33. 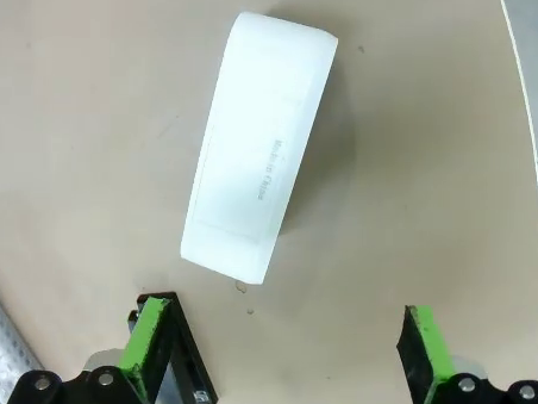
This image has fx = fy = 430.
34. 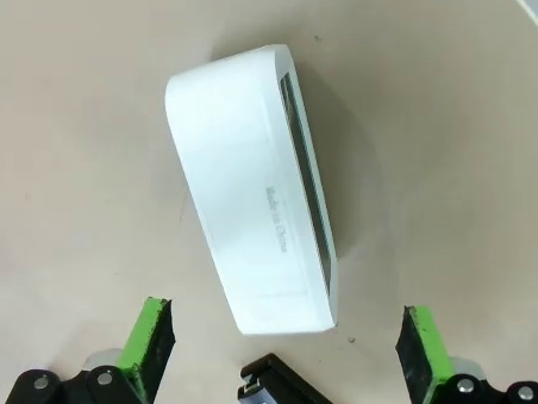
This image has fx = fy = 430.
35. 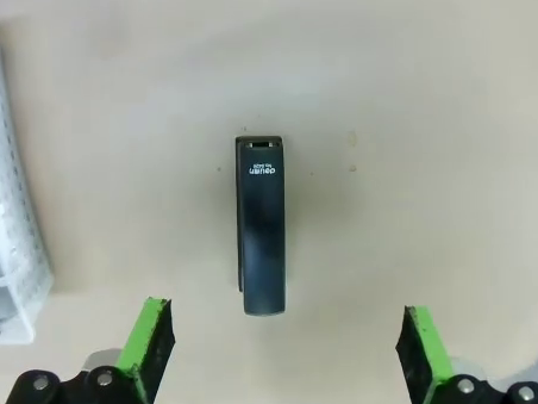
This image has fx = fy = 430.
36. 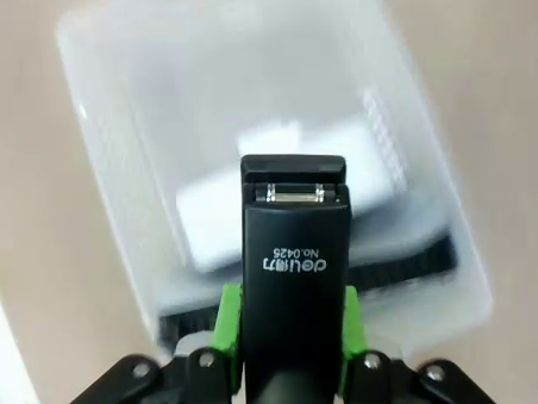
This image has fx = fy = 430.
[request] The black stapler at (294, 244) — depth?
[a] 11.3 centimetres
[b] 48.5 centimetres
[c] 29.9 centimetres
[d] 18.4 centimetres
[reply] a
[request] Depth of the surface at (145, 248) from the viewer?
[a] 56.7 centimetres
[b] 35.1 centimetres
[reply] b
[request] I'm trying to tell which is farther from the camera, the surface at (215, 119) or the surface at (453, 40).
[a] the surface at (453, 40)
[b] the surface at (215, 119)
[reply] b
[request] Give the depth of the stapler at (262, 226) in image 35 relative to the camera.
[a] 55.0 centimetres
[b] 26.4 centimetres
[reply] b
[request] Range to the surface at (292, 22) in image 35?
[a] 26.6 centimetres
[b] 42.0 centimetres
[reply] a
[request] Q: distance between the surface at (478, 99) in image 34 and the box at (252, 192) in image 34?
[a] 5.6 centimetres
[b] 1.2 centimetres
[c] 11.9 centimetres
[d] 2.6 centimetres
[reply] c
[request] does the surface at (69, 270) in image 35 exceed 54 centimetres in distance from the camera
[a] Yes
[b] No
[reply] b
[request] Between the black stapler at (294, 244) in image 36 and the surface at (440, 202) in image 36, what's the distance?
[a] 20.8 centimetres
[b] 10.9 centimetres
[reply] a
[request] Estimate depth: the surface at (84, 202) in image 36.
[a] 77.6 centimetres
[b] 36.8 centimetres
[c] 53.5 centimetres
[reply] b
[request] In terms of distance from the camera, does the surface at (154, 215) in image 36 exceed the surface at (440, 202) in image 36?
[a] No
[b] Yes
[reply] b
